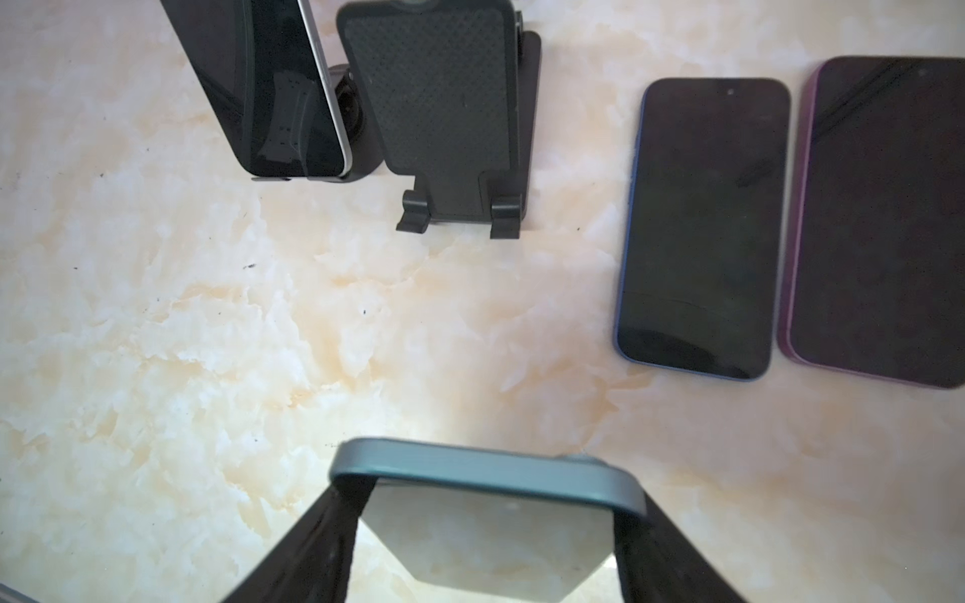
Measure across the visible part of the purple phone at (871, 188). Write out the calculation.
Physical size ≈ 14.7 cm
Opposite edges: (871, 57), (871, 375)
Size in the image = 375 - 57 = 318 px
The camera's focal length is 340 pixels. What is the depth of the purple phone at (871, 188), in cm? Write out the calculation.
Depth = focal length · physical size / size in the image = 340 · 14.7 / 318 = 15.7 cm
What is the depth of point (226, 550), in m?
0.208
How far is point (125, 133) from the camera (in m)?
0.276
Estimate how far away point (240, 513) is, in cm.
21.0
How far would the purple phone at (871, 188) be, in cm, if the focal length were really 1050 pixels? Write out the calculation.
Depth = focal length · physical size / size in the image = 1050 · 14.7 / 318 = 48.5 cm
